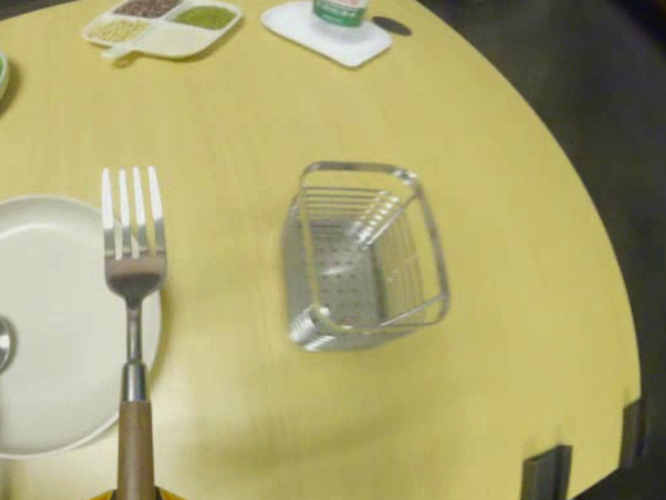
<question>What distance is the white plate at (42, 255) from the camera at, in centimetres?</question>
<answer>27.1 centimetres.</answer>
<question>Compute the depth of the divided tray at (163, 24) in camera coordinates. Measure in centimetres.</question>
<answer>44.7 centimetres.</answer>
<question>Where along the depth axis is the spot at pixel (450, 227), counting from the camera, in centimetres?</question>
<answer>39.6 centimetres.</answer>
